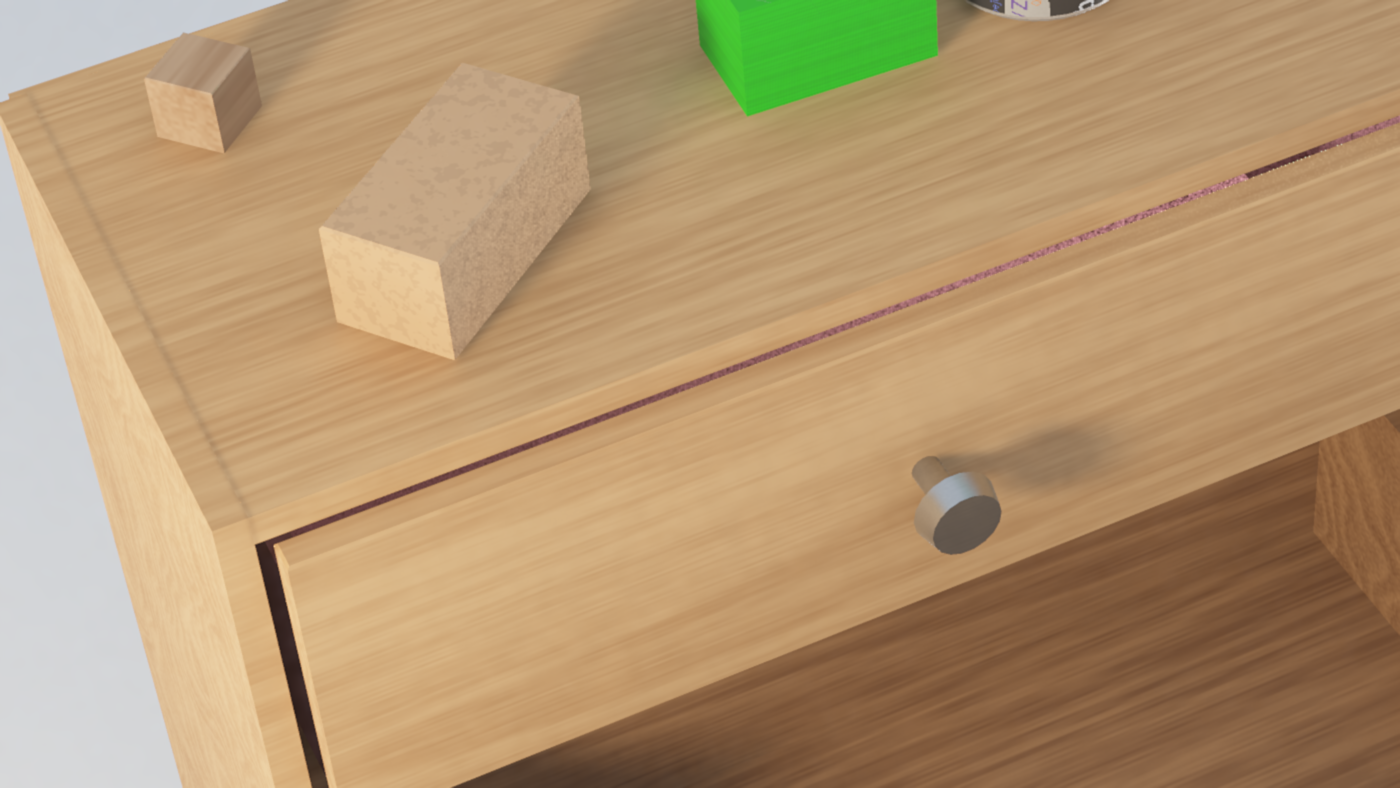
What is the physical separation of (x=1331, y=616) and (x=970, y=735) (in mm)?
144

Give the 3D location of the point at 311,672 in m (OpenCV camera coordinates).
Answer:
(-0.115, 0.083, 1.053)

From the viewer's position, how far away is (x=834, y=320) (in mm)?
1072

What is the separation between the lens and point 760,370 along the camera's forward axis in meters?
1.07

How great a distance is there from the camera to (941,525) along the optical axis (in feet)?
3.58

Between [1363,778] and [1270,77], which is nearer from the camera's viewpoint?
[1270,77]

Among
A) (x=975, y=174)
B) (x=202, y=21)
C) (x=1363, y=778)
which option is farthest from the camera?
(x=202, y=21)

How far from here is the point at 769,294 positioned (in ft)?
3.51

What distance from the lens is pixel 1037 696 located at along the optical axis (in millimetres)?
1297

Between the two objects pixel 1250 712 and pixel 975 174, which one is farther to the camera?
pixel 1250 712

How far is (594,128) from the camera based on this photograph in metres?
1.13

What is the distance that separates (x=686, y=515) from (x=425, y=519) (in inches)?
3.52

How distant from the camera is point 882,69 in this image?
1139 mm

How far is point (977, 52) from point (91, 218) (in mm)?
287

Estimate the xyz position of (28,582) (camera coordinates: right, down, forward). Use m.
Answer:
(-0.299, 0.084, 1.580)

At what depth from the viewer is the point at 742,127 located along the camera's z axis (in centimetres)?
112.6

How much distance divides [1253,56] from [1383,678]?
27.3cm
